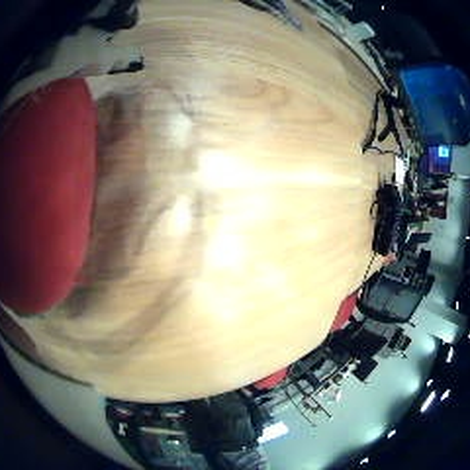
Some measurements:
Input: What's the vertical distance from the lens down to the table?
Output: 9.1 centimeters
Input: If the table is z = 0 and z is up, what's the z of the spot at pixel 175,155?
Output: 0.0 centimeters
